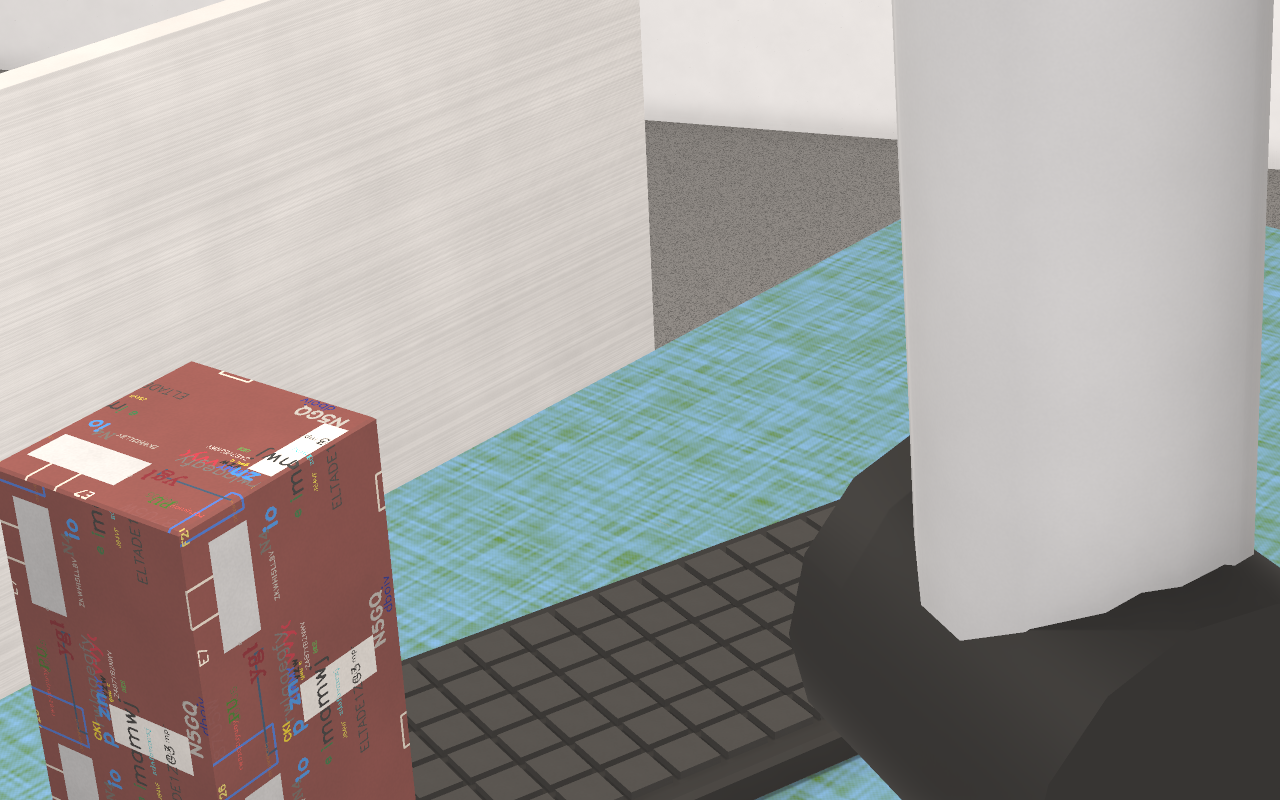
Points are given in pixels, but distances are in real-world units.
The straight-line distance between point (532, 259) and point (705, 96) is 66 inches.
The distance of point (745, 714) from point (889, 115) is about 90 inches.
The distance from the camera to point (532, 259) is 57 inches.
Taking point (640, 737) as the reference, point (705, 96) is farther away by 90 inches.
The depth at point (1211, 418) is 20 inches.
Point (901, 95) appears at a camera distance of 20 inches.
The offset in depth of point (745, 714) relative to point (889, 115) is -87 inches.
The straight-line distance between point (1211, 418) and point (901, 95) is 4 inches.
